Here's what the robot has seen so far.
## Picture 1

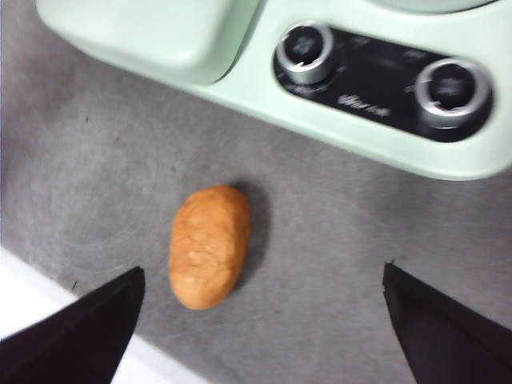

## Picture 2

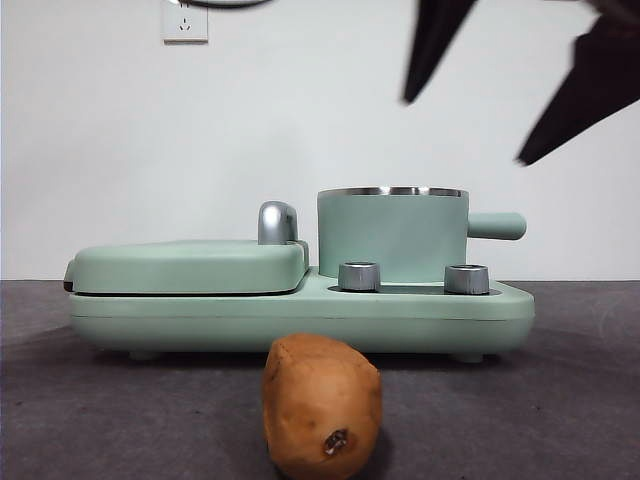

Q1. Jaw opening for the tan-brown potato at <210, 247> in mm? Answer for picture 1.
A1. 55 millimetres

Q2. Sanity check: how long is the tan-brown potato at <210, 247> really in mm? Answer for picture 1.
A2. 87 millimetres

